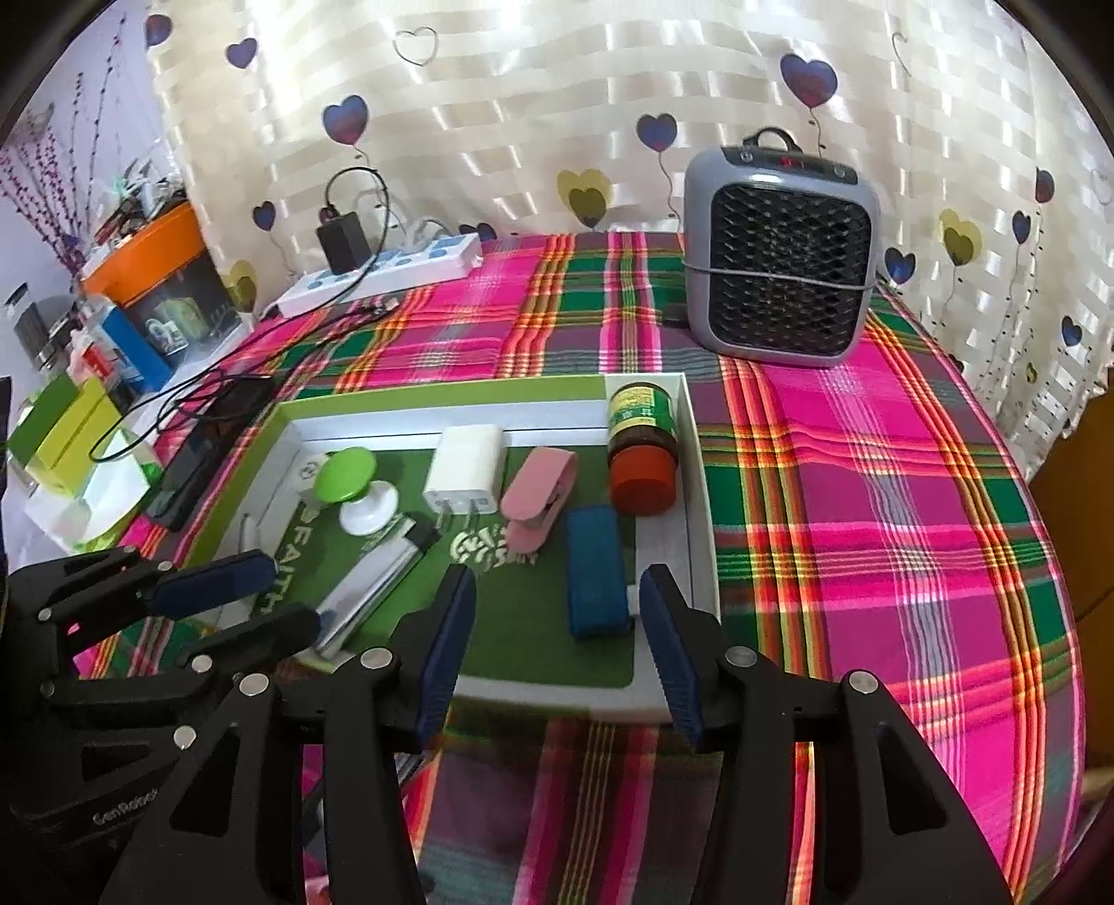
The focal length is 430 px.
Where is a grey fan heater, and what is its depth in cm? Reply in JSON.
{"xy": [783, 240], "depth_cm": 17.9}
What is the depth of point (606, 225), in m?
0.429
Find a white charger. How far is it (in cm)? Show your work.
Position in the image: (466, 469)
Opposite edges: (429, 468), (502, 470)
Span in the image = sqrt((502 - 429)^2 + (470 - 468)^2) = 73 px
Actual span ≈ 3.4 cm
Depth = focal length * actual span / span in the image = 430 * 3.4 / 73 = 20.0 cm
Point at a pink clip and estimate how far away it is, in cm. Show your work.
Position in the image: (531, 504)
Opposite edges: (507, 548), (561, 449)
Span in the image = sqrt((561 - 507)^2 + (548 - 449)^2) = 113 px
Actual span ≈ 4.8 cm
Depth = focal length * actual span / span in the image = 430 * 4.8 / 113 = 18.3 cm
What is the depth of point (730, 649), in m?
0.078
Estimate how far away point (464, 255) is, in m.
0.385
